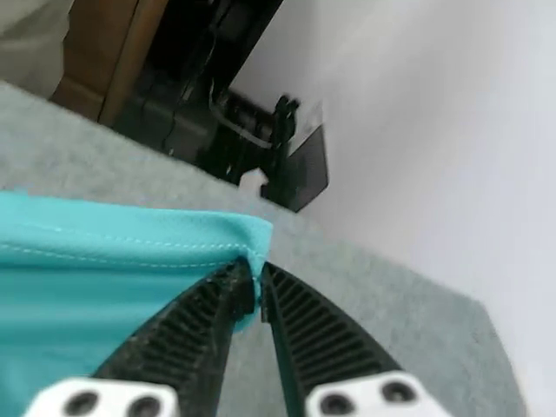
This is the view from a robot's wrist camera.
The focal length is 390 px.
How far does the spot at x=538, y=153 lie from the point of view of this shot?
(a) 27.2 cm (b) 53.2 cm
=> (b)
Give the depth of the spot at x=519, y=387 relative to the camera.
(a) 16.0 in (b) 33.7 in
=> (a)
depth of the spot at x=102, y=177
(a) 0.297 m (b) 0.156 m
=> (a)
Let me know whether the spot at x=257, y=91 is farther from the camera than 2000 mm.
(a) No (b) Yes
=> (a)
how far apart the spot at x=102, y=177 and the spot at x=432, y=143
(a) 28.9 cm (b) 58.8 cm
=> (b)
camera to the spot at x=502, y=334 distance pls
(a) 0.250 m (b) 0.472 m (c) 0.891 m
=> (b)
